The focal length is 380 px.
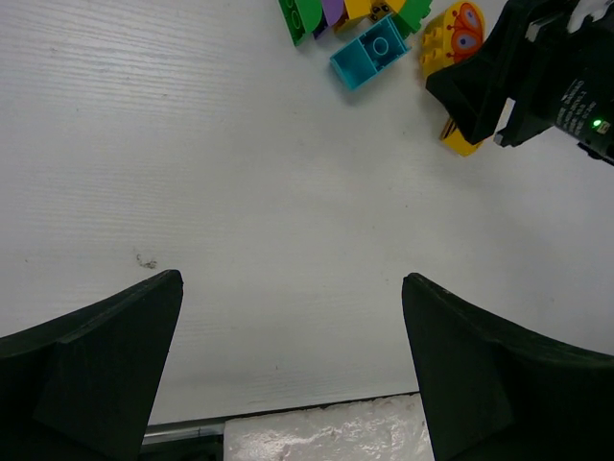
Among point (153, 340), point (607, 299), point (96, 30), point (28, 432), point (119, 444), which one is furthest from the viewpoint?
point (607, 299)

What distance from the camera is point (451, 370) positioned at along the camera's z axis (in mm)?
100

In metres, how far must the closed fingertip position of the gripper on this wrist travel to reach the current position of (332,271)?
0.195

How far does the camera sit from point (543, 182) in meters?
0.406

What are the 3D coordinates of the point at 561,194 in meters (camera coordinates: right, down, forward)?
(0.291, -0.047, 0.417)

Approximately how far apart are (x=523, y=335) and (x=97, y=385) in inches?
3.96

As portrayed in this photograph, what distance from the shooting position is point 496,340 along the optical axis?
0.080 metres

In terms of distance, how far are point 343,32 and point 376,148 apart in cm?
10.2

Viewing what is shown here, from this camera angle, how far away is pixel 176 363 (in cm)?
30.9

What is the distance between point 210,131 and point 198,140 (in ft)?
0.041

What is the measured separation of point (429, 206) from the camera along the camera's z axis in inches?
14.35

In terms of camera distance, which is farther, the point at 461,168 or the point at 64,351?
the point at 461,168

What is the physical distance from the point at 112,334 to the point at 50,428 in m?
0.026

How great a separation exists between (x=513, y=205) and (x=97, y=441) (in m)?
0.421

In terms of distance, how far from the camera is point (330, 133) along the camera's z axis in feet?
1.064

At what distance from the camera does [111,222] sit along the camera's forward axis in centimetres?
28.0

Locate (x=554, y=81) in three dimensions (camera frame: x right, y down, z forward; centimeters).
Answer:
(14.9, -9.2, 21.9)

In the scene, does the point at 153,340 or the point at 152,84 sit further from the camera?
the point at 152,84

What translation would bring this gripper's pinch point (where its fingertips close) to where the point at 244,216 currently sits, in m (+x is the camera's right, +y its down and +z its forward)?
(-0.043, -0.033, 0.161)

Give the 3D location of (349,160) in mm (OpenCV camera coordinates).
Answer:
(41, -67, 333)

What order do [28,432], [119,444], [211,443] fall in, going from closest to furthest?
[28,432] → [119,444] → [211,443]

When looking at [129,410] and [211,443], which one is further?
[211,443]

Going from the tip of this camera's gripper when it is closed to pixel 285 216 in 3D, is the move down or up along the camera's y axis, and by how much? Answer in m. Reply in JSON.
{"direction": "up", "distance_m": 0.034}

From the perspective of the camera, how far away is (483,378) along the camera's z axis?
82mm

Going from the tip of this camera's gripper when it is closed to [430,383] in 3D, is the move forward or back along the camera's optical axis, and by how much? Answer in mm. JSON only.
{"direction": "back", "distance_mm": 34}

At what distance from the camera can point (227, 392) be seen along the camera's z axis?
32.6 centimetres
